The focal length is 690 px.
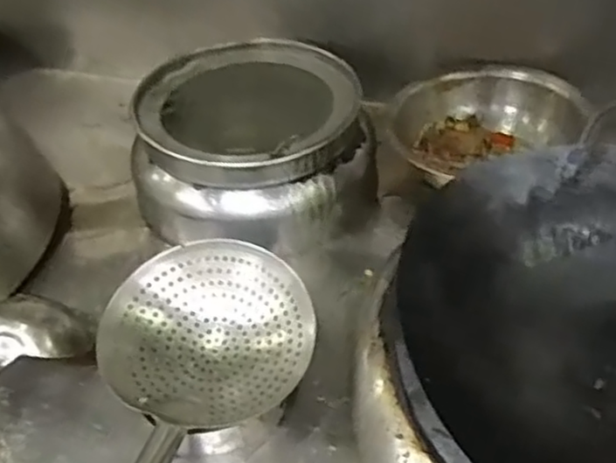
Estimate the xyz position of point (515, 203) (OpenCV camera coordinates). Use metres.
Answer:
(0.231, -0.031, 0.762)

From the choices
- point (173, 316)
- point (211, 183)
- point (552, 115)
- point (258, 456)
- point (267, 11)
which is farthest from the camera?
point (267, 11)

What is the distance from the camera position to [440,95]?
1099mm

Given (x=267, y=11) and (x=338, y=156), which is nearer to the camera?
(x=338, y=156)

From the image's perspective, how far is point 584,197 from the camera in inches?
30.19

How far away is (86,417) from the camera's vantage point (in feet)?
2.582

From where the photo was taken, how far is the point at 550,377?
0.680 metres

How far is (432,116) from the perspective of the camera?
110.5cm

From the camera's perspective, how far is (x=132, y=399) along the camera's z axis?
2.442ft

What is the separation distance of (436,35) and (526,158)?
0.662m

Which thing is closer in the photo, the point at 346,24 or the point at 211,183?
the point at 211,183

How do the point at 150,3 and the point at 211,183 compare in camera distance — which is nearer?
the point at 211,183

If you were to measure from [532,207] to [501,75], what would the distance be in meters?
0.365

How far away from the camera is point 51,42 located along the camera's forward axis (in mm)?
1341

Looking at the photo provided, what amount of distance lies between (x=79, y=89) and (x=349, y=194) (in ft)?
2.317

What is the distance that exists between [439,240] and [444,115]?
1.625ft

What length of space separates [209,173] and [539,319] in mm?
466

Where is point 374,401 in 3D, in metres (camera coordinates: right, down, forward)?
(0.067, 0.171, 0.690)

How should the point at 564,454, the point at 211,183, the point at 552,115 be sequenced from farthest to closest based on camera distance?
the point at 552,115 > the point at 211,183 > the point at 564,454

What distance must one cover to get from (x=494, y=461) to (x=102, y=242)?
64.7 centimetres

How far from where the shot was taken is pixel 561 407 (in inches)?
25.71

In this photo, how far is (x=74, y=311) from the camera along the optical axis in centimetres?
89.2

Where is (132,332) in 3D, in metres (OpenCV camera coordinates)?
(-0.206, 0.118, 0.805)
